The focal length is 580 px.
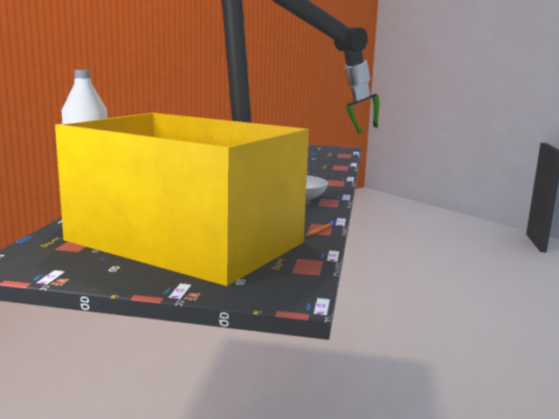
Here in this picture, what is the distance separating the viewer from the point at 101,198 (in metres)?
1.007

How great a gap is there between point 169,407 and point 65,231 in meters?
1.219

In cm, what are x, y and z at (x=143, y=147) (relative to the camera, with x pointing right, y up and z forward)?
(-22.1, 10.0, 93.1)

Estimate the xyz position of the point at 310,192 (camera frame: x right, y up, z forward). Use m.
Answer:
(0.073, 0.041, 1.376)

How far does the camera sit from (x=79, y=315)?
2754mm

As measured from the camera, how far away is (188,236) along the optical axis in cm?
92.5

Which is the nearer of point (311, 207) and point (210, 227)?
point (210, 227)

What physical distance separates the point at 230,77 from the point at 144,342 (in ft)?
4.884

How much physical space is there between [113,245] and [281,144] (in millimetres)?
348

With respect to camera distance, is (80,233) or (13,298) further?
(80,233)

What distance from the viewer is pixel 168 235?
0.946 meters

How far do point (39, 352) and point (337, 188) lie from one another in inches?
62.94

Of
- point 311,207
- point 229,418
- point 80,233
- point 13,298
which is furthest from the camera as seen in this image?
point 229,418

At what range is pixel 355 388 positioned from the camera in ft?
7.426

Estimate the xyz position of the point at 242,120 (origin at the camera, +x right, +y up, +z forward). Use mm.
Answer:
(-96, 232, 1493)

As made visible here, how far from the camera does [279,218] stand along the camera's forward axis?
1024mm

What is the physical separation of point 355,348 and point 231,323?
183.2 centimetres

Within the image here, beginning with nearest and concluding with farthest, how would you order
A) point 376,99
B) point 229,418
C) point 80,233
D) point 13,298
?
1. point 13,298
2. point 80,233
3. point 376,99
4. point 229,418

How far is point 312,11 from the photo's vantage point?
1548mm

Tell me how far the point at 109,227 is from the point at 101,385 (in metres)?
1.407

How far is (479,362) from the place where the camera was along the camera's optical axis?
2.490 metres

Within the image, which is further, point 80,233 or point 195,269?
point 80,233

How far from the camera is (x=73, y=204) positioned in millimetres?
1048
